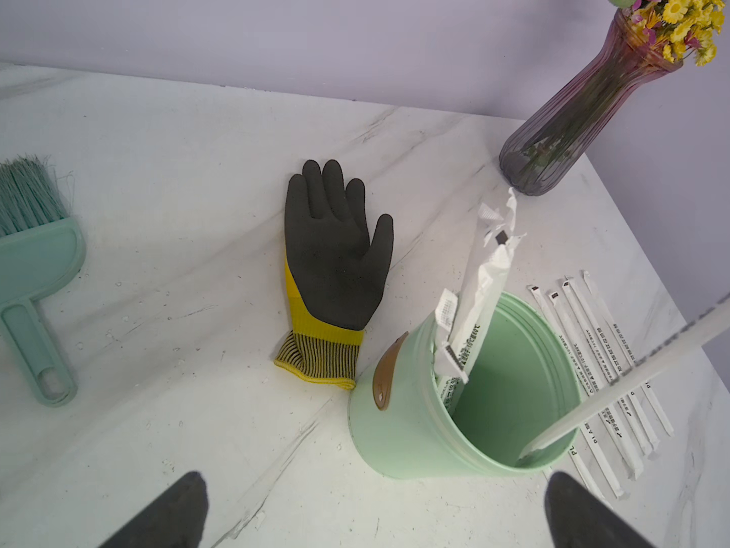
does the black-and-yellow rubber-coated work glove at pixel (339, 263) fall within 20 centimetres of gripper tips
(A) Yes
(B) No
(B)
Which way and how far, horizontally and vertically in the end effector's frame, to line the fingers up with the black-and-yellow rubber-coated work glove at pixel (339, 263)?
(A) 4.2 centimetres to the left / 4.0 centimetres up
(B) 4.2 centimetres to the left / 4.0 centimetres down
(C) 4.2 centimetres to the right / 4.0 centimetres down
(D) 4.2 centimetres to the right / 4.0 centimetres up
(B)
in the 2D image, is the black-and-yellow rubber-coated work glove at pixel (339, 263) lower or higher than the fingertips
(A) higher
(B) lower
(A)
